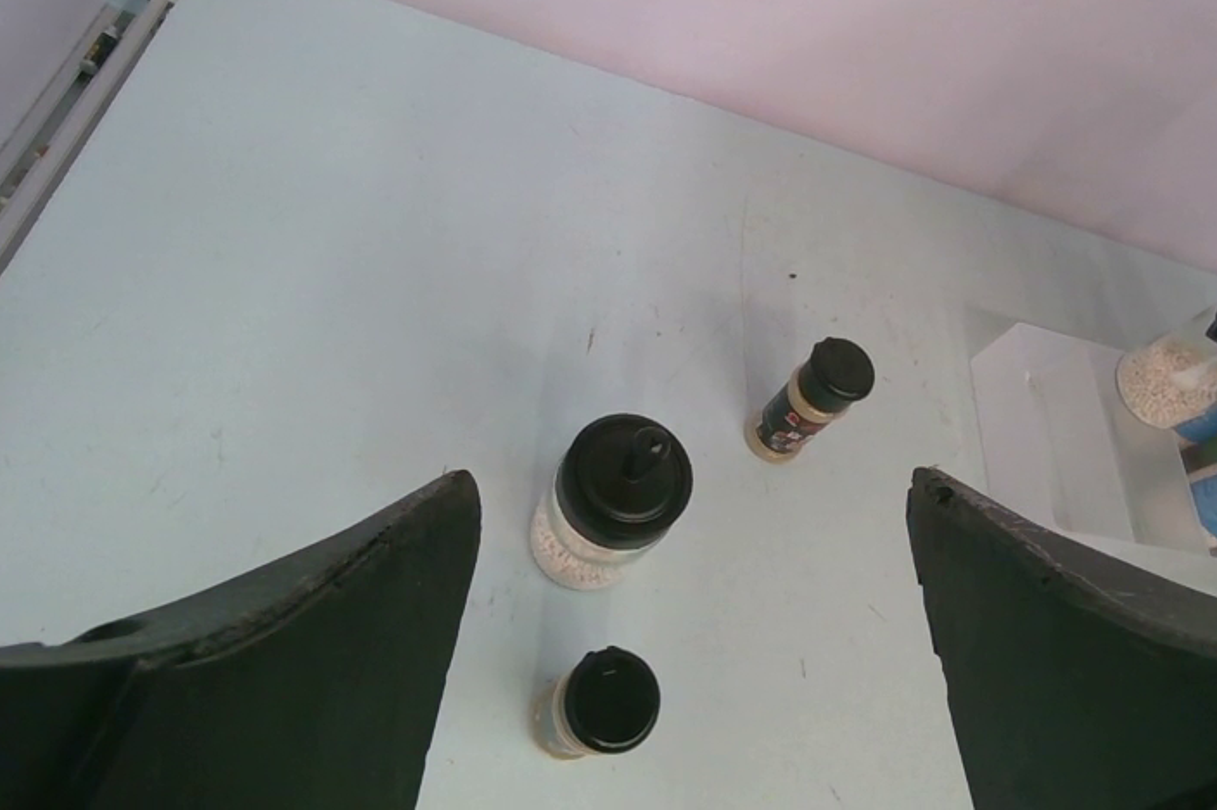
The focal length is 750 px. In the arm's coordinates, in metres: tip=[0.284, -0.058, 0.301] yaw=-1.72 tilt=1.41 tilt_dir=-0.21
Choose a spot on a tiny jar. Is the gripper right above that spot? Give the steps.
Tiny jar: at (597, 707)
Where the gripper would land: (510, 694)
Error right in the image: about 0.025 m
Error up in the image: about -0.017 m
Image right, in the arm's axes = (cos(yaw), sin(yaw)) = (cos(-1.72), sin(-1.72)) = (-0.149, -0.989)
Image up, in the arm's axes = (-sin(yaw), cos(yaw)) = (0.989, -0.149)
Move = error right * image right + error up * image up = 0.025 * (-0.149, -0.989) + (-0.017) * (0.989, -0.149) = (-0.021, -0.022) m
Goal = tip + move = (0.284, -0.058) + (-0.021, -0.022) = (0.263, -0.080) m
Length of the move = sqrt((-0.021)^2 + (-0.022)^2) = 0.030 m
Lined up (within 0.02 m)? 0.030 >= 0.02, so no
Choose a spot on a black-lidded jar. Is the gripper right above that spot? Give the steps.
Black-lidded jar: at (832, 379)
Where the gripper would land: (510, 694)
Error right in the image: about 0.147 m
Error up in the image: about 0.161 m
Image right, in the arm's axes = (cos(yaw), sin(yaw)) = (cos(-1.72), sin(-1.72)) = (-0.149, -0.989)
Image up, in the arm's axes = (-sin(yaw), cos(yaw)) = (0.989, -0.149)
Move = error right * image right + error up * image up = 0.147 * (-0.149, -0.989) + 0.161 * (0.989, -0.149) = (0.137, -0.169) m
Goal = tip + move = (0.284, -0.058) + (0.137, -0.169) = (0.421, -0.227) m
Length of the move = sqrt(0.137^2 + (-0.169)^2) = 0.218 m
Lined up (within 0.02 m)? 0.218 >= 0.02, so no
